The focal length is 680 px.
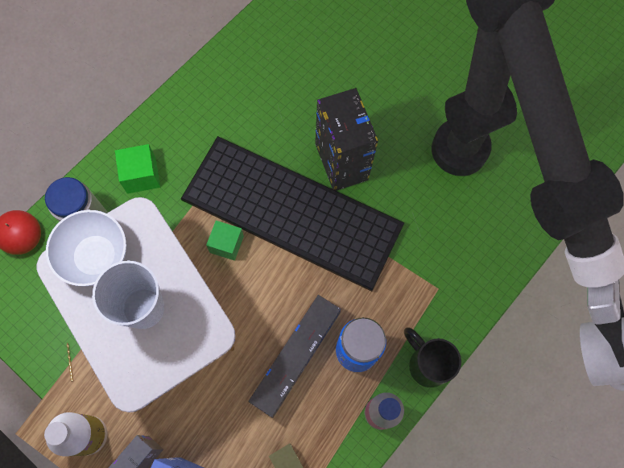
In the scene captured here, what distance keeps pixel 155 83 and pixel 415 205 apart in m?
1.192

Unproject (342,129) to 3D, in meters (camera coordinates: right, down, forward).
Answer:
(0.047, -0.159, 1.033)

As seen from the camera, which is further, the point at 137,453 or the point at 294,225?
the point at 294,225

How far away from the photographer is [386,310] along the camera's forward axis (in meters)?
1.114

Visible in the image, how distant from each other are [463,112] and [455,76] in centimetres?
25.3

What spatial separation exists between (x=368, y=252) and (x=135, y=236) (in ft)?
1.237

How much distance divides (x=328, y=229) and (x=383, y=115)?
0.802ft

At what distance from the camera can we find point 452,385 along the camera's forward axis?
1822mm

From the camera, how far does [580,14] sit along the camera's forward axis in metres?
1.293

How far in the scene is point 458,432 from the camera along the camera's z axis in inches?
70.32

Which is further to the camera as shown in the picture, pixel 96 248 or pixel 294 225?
pixel 294 225

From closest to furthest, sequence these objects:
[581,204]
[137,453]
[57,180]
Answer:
1. [581,204]
2. [137,453]
3. [57,180]

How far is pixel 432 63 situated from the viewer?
125.5 centimetres

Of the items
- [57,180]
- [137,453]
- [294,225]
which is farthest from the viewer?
[294,225]

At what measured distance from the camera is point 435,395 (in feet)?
3.529

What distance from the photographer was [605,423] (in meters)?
1.799

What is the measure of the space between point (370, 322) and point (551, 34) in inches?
27.11

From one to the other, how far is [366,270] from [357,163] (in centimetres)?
17.6

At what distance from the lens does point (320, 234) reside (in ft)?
3.724

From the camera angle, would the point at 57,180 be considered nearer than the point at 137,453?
No

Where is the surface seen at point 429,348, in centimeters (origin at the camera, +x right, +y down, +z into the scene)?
(18.9, 18.4, 109.3)

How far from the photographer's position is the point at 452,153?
1.163m

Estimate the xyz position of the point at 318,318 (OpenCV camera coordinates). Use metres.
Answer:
(0.010, 0.133, 1.070)
